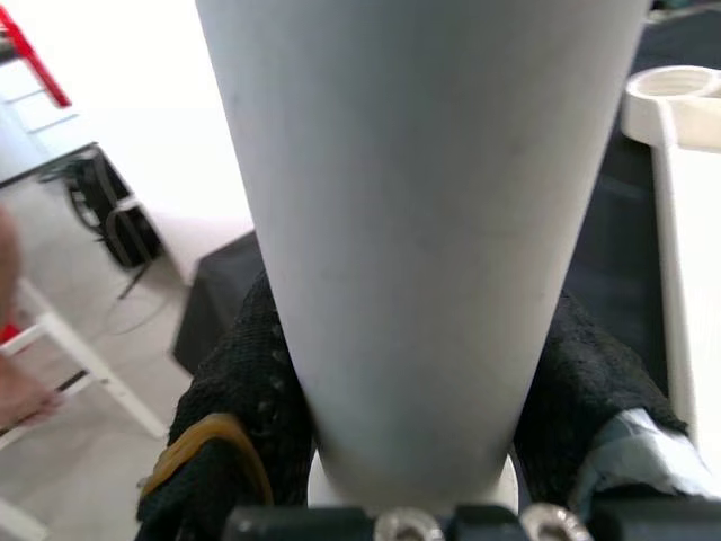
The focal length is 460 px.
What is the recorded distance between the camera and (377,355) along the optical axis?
5.2cm

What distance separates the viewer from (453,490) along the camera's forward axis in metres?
0.067

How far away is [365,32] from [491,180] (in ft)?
0.065

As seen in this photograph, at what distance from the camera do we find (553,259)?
5.8 cm

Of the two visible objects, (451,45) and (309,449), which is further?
(309,449)

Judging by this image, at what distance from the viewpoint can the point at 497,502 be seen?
0.077m

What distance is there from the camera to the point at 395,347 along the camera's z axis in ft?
0.169

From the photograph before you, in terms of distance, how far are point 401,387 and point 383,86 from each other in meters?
0.033

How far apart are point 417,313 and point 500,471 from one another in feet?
0.124

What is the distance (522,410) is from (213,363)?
0.044 meters

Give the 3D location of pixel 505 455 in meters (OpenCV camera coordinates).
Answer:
(0.022, 0.029, 0.070)

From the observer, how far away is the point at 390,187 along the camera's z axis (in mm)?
49

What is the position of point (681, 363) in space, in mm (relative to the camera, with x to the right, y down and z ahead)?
(107, 32, 152)

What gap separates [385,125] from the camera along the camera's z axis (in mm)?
44

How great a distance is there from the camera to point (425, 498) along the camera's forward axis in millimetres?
67

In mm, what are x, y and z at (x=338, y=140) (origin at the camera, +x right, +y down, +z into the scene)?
(-2, -13, 47)

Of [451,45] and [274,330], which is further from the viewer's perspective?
[274,330]

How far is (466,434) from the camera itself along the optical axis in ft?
0.192

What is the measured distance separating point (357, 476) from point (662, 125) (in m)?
0.315

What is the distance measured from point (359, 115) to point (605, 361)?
0.044 m
